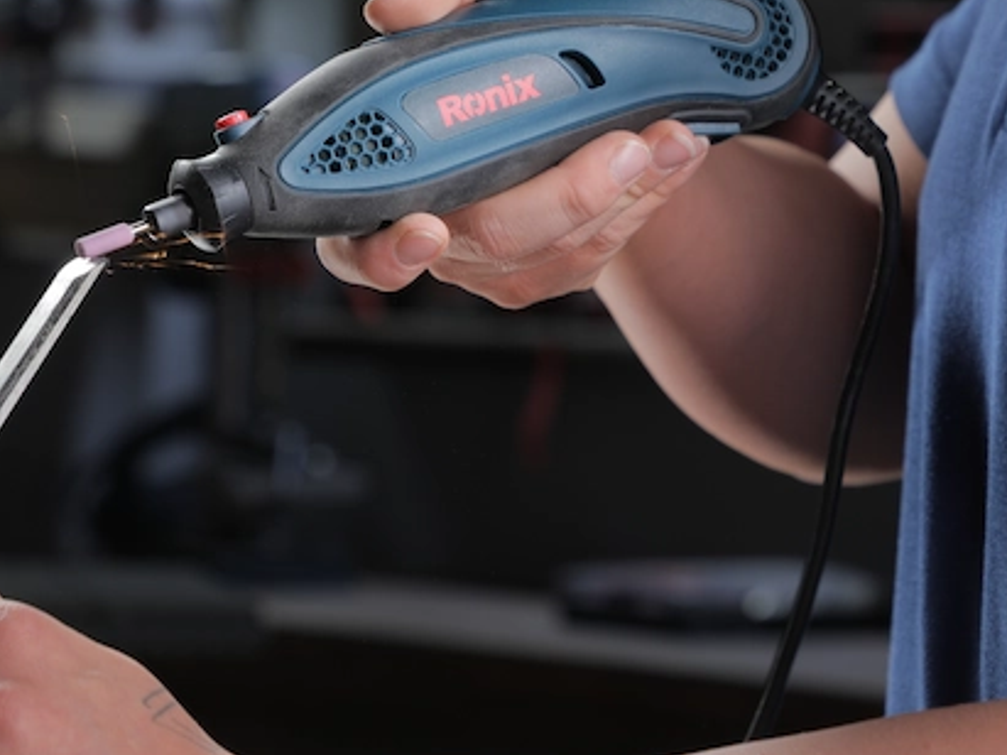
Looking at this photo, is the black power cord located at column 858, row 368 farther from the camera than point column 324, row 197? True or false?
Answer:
True
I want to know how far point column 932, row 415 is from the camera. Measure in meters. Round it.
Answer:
1.02 m
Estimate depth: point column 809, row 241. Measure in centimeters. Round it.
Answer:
108 cm
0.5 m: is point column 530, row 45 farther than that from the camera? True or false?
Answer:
True
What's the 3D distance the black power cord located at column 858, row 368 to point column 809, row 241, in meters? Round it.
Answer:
0.06 m
